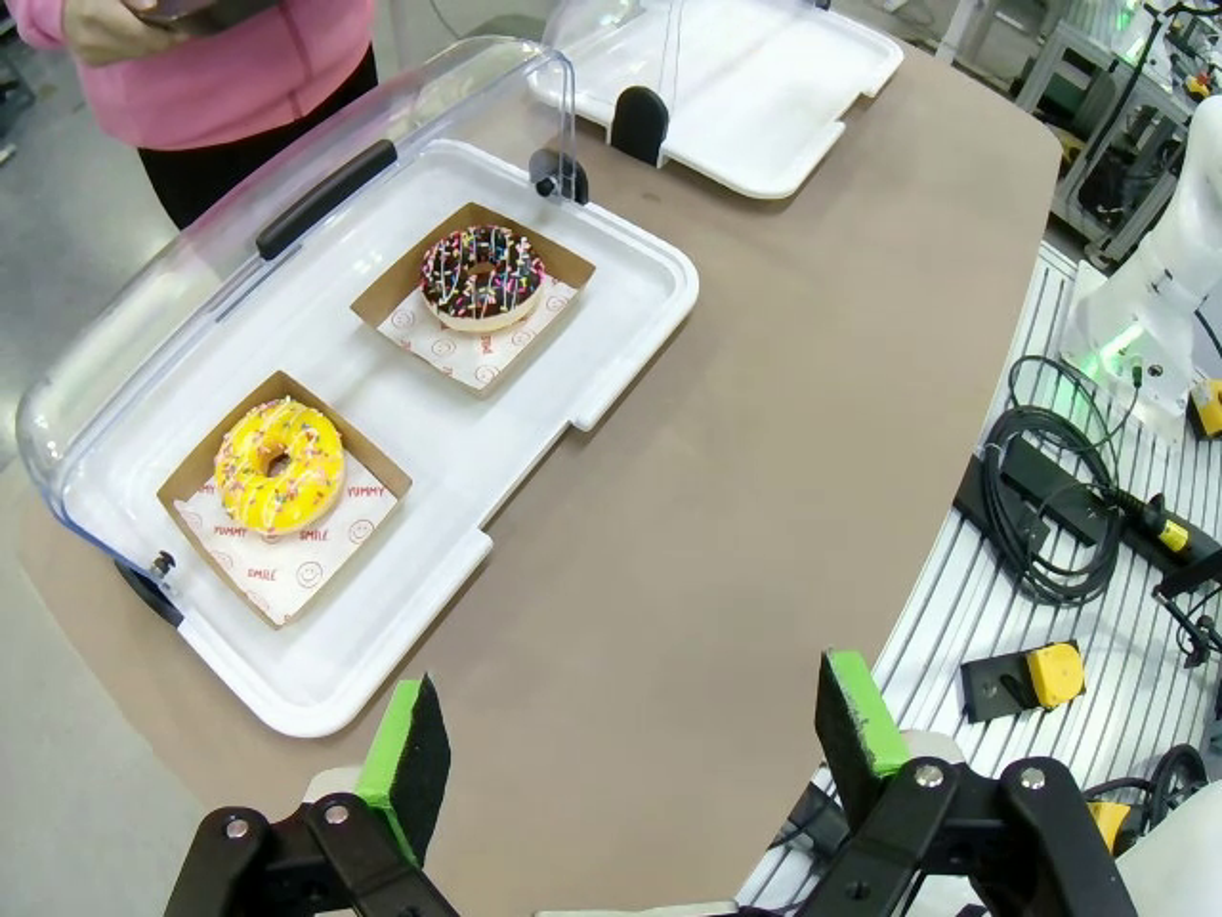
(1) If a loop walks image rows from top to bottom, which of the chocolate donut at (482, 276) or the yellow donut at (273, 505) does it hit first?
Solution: the chocolate donut
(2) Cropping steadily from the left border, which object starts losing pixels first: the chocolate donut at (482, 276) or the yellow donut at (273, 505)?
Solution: the yellow donut
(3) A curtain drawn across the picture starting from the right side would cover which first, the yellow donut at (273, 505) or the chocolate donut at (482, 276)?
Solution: the chocolate donut
